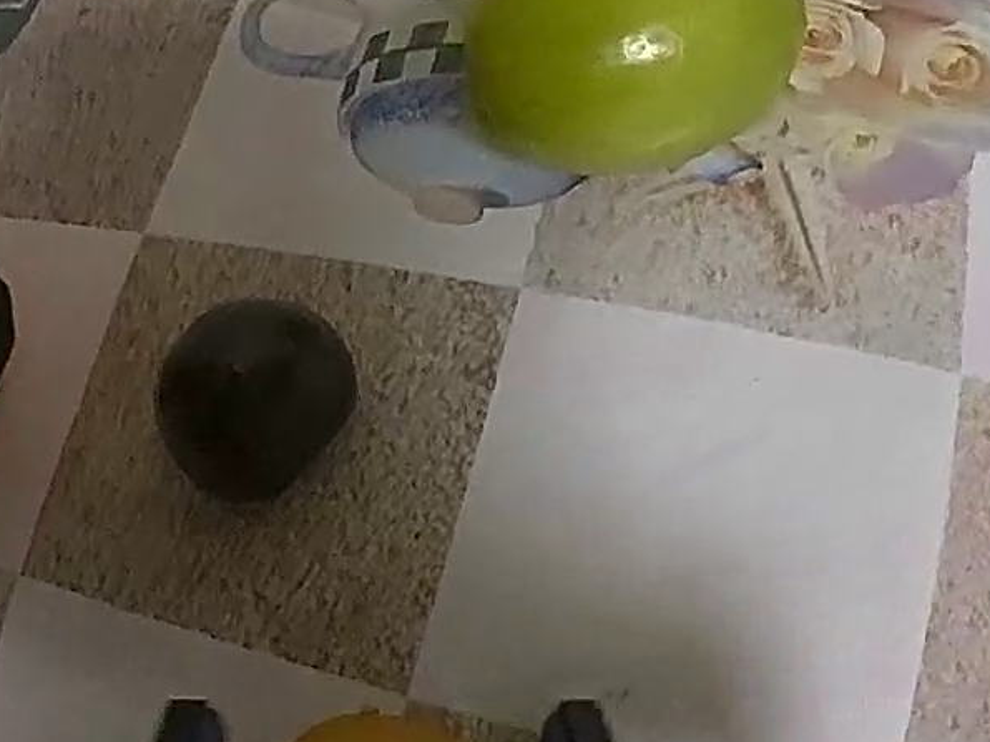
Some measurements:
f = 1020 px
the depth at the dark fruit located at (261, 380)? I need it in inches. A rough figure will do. 5 in or so.
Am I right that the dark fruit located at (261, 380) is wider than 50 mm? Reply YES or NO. NO
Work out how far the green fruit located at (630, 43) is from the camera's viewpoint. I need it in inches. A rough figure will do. The depth is 5 in.
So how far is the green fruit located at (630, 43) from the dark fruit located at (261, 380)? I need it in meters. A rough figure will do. Somewhere around 0.06 m.
